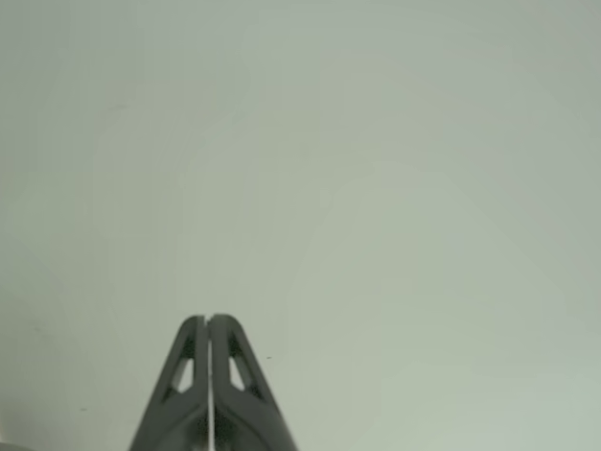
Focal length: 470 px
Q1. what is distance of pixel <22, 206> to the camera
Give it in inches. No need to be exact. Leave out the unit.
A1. 24

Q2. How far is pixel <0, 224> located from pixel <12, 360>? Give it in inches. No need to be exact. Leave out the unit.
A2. 11

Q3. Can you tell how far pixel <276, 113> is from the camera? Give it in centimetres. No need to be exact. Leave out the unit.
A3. 62

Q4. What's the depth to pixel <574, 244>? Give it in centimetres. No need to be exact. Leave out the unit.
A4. 78

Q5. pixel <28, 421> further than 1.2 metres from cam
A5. No

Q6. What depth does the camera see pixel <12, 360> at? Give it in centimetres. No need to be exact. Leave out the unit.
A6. 72

